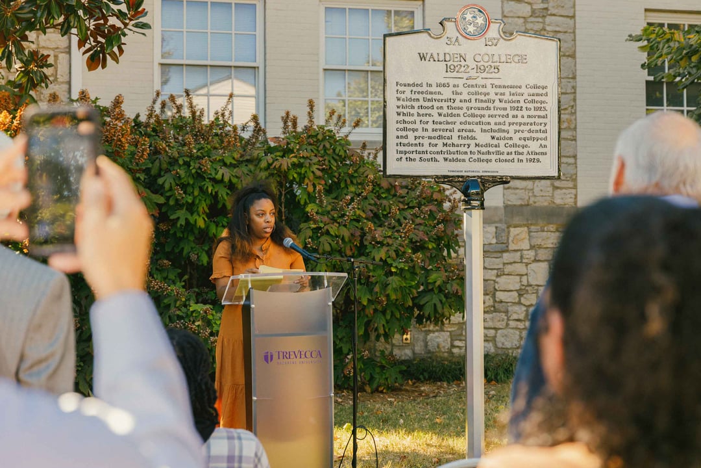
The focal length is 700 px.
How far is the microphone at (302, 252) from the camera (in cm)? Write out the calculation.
Edge pixels: (284, 238), (316, 261)
Physical size across the view ~ 25.7 cm
Apparent size = sqrt((316 - 284)**2 + (261 - 238)**2) = 39 px
Depth = focal length * physical size / apparent size = 700 * 25.7 / 39 = 461.3 cm
